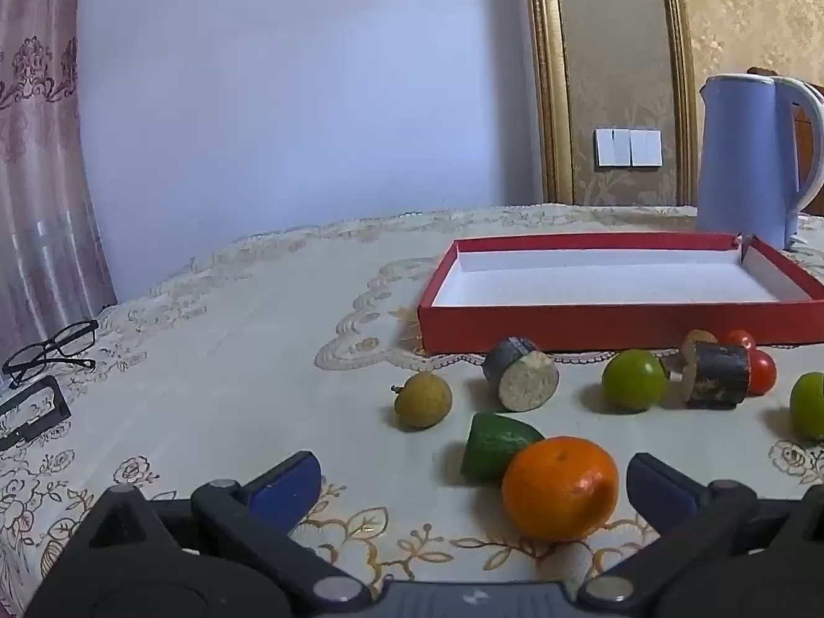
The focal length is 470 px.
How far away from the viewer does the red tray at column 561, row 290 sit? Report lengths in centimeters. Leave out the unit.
40
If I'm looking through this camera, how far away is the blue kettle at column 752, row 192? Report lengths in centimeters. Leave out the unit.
49
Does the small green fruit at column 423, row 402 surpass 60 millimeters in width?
No
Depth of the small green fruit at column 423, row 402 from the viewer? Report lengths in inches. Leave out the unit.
9
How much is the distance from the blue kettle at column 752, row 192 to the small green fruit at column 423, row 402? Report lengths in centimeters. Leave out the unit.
51
